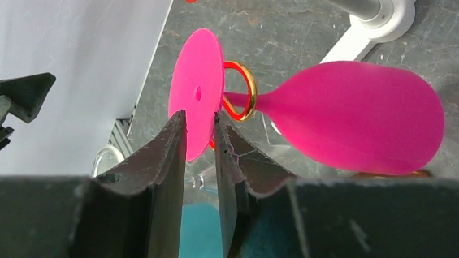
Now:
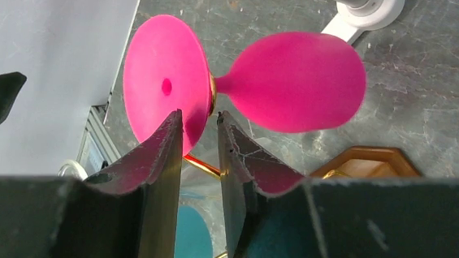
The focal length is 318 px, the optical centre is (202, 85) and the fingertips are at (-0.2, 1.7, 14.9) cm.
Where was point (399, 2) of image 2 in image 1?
[409, 15]
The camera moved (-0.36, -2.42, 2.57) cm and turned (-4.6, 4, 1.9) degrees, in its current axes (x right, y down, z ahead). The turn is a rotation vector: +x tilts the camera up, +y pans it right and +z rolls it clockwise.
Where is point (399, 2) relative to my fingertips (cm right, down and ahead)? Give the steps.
Match in image 1: (409, 15)
Lens distortion: small
With the camera's turn undone = (409, 15) rotated by (4.6, -4, -1.9) degrees = (380, -15)
Disparity in x = 380 − 399 = -19 px
Pixels from centre = 380 − 202 = 178 px
Depth = (focal length × move right − pixels from centre × move ahead) ÷ disparity = (318 × (-0.36) − 178 × 2.57) ÷ (-19) = (-114.48 − 457.46) ÷ (-19) = -571.94 ÷ (-19) = 30.1 cm
Right of the camera ≈ 18.8 cm
Down from the camera ≈ -8.0 cm
Offset = (right, down, depth) − fingertips = (18.8, -8.0, 30.1) − (-0.2, 1.7, 14.9) = (19.0, -9.7, 15.2) cm
Is that point where the fingertips would close? no
